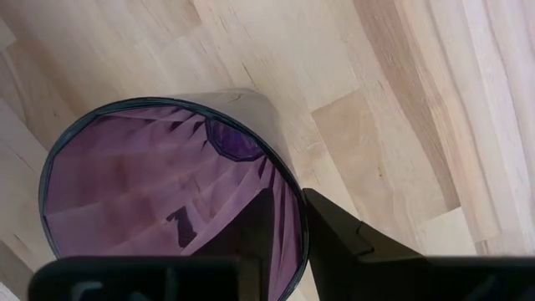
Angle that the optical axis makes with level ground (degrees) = 72
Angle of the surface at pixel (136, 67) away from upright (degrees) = 90
